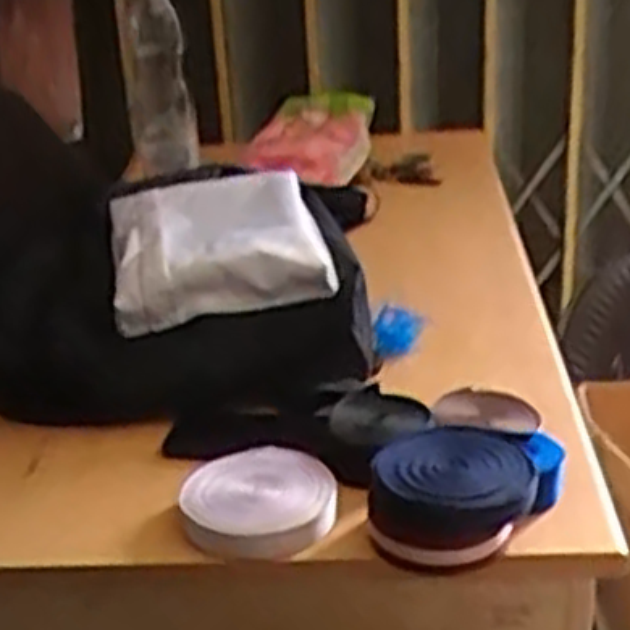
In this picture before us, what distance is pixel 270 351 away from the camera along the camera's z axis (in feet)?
3.703

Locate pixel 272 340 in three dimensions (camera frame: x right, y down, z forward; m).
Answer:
(-0.042, 0.025, 1.133)

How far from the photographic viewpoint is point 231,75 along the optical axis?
210.8 cm

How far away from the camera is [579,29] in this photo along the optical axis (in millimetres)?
2153

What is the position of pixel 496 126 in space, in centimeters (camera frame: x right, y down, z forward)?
(32.3, -33.3, 210.3)

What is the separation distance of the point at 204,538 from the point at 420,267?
848mm

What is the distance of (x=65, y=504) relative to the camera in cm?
101.6

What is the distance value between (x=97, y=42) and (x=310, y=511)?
131.2 cm

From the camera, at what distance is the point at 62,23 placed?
1.921 metres

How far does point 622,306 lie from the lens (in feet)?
5.208

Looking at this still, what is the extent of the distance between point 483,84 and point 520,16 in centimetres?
13.5

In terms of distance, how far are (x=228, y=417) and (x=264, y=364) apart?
6.7cm

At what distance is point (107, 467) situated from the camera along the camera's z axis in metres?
1.045

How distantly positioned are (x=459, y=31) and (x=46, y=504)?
52.59 inches

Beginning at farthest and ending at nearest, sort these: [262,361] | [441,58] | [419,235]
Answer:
[441,58] > [419,235] > [262,361]

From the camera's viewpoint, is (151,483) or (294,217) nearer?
(151,483)

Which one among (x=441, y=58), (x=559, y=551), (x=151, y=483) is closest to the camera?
(x=559, y=551)

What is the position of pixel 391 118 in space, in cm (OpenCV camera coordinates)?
(13.3, -34.1, 205.7)

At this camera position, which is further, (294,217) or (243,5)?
(243,5)

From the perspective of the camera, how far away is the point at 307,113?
6.362ft

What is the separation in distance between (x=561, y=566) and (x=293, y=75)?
1547 mm

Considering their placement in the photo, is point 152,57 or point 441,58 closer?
point 152,57

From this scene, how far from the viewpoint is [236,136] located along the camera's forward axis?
2.120 metres
